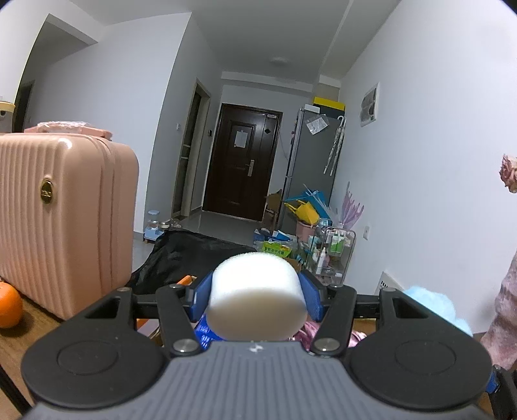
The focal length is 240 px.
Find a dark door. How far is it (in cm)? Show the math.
Pixel: (242, 165)
Opposite edges: (211, 156), (272, 167)
Size in pixels = √((272 - 211)² + (167 - 156)²) = 62 px
Physical size ≈ 120.0 cm
Distance from the camera = focal length × physical size / size in pixels = 240 × 120.0 / 62 = 464.5 cm
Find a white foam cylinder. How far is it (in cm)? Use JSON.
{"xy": [257, 296], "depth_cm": 11.5}
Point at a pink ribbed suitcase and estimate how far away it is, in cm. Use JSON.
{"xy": [61, 220], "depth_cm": 18.6}
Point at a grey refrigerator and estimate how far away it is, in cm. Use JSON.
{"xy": [310, 168], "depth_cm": 272.7}
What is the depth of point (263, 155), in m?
4.47
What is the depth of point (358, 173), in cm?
195.5
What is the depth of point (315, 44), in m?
2.45
